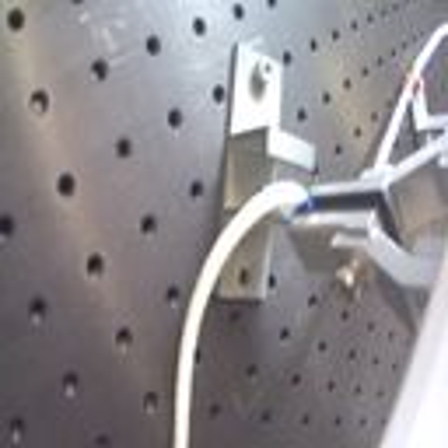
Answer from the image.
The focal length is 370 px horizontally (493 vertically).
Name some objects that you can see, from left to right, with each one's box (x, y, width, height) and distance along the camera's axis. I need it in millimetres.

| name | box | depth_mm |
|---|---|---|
| white cable | [175, 182, 133, 266] | 140 |
| silver metal bracket | [217, 46, 98, 255] | 146 |
| white cable | [374, 24, 74, 144] | 294 |
| silver metal bracket | [413, 80, 35, 53] | 281 |

